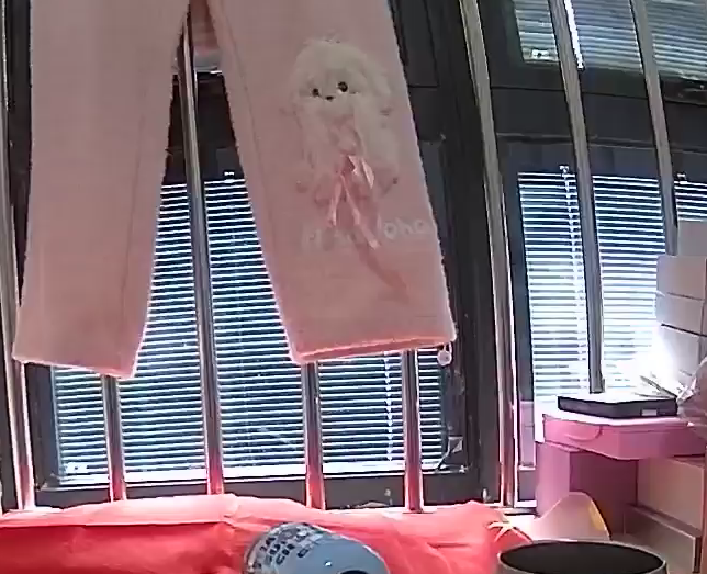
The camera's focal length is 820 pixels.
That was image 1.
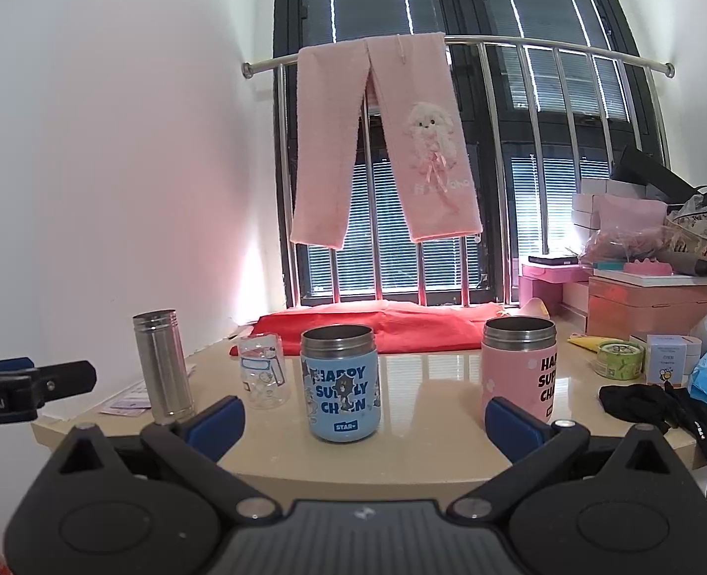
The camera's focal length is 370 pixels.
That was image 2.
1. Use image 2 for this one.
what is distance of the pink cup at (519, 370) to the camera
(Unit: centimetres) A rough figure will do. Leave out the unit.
32
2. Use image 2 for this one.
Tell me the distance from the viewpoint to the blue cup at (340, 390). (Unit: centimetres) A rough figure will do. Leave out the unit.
35
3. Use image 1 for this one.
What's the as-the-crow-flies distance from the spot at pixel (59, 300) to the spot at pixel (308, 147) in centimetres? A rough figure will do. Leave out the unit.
35
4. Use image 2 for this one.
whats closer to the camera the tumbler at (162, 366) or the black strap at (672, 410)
black strap
